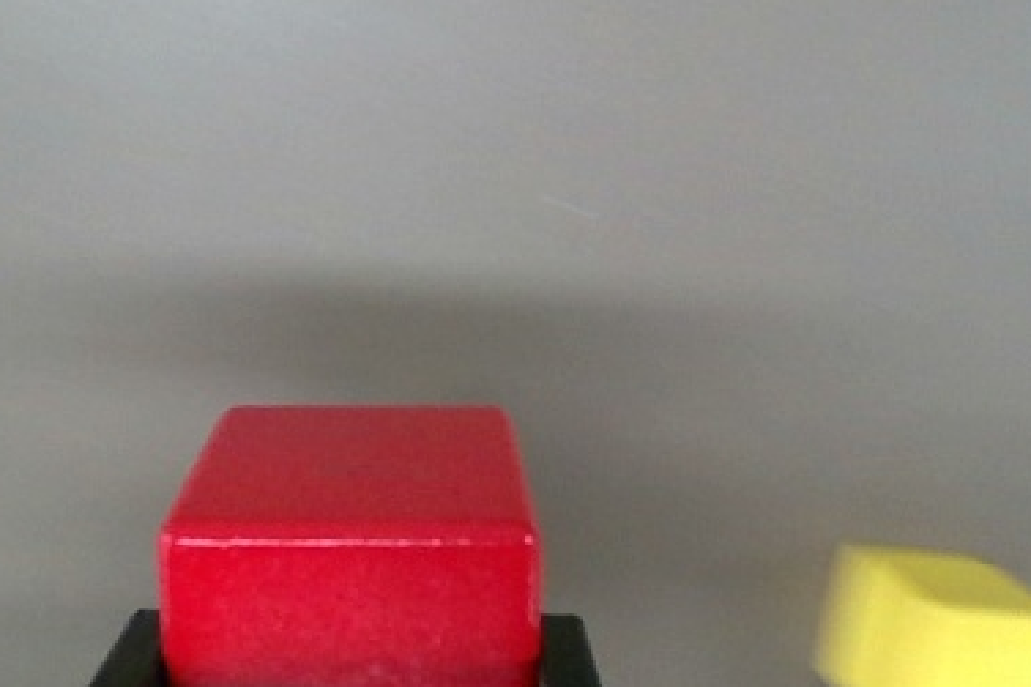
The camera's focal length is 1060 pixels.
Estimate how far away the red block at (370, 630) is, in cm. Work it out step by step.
Real span ≈ 4.9 cm
Opposite edges: (165, 630), (540, 630)
Apparent span = 540 − 165 = 375 px
Distance from the camera = focal length × real span ÷ apparent span = 1060 × 4.9 ÷ 375 = 13.9 cm
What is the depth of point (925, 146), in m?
0.352
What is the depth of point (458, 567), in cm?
13.8
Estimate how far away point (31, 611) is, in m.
0.348
